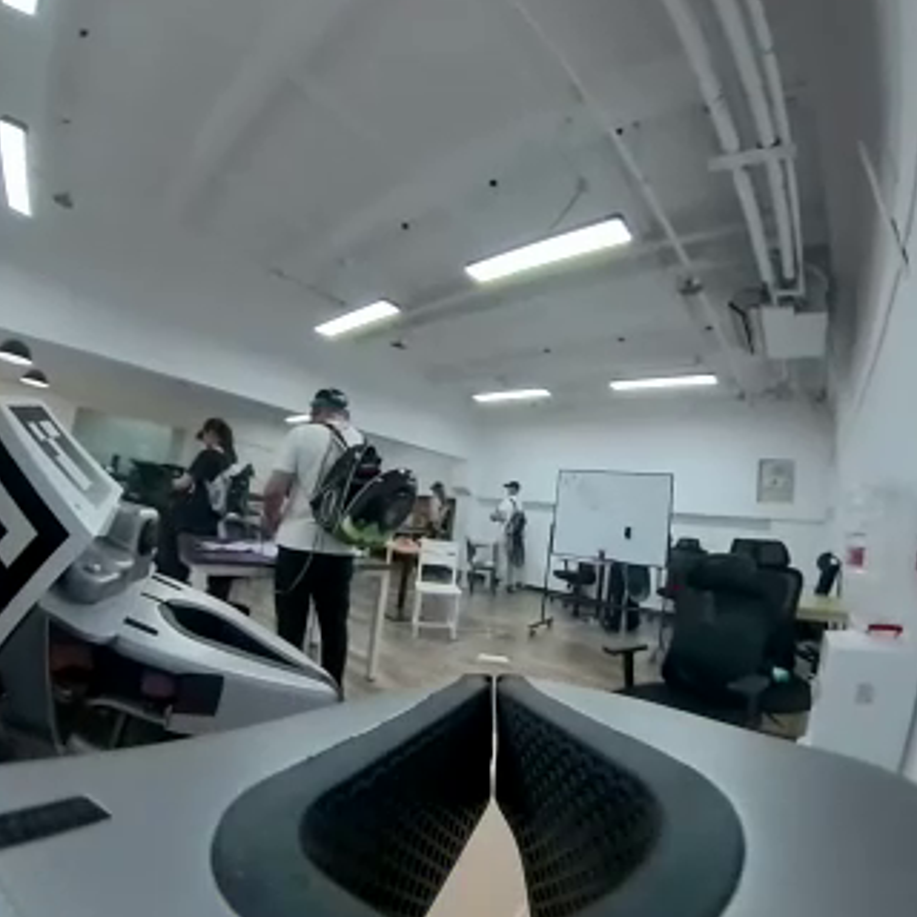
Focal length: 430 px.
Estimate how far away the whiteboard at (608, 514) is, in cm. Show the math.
True size ≈ 110.7 cm
Edges: (557, 510), (668, 520)
Size in the image = √((668 − 557)² + (520 − 510)²) = 111 px
Distance = focal length × true size / size in the image = 430 × 110.7 / 111 = 428.8 cm
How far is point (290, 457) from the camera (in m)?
1.95
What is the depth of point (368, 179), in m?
3.06
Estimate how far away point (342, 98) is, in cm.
228.7
